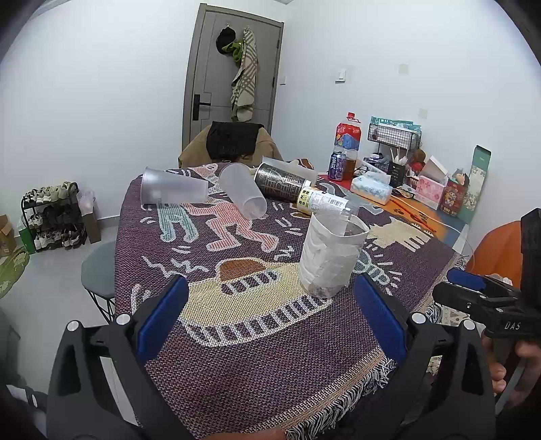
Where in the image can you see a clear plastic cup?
(329, 256)

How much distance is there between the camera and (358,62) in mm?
1009

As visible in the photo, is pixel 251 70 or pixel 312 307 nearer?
pixel 312 307

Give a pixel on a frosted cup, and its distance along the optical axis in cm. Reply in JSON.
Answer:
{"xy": [172, 186], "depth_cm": 42.6}

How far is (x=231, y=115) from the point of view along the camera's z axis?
5.726 ft

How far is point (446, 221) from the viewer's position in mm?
599

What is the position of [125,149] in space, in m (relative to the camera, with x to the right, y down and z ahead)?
(-1.223, -0.574, 1.376)

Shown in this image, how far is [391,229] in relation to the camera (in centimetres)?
45.8

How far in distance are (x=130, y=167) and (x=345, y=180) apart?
1.676 metres

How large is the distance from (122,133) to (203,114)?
74.7 centimetres

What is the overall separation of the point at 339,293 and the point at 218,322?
16.7 cm

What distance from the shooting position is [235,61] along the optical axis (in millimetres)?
1496

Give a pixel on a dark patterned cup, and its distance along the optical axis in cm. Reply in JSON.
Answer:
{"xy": [280, 183], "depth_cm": 50.8}

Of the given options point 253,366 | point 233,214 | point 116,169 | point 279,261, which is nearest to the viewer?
point 253,366

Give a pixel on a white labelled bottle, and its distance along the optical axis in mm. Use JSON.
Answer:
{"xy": [321, 201], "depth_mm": 435}

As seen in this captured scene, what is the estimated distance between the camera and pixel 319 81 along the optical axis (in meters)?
1.355

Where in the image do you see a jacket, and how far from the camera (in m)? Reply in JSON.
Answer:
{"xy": [233, 142], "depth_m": 1.115}

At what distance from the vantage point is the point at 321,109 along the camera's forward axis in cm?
141.7

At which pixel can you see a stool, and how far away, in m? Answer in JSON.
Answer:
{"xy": [98, 271], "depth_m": 0.623}

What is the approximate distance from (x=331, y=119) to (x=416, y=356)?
1578mm

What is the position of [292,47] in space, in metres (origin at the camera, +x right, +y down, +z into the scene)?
(0.209, -1.618, 1.485)

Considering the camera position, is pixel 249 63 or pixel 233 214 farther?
pixel 249 63

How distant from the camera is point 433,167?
687 millimetres
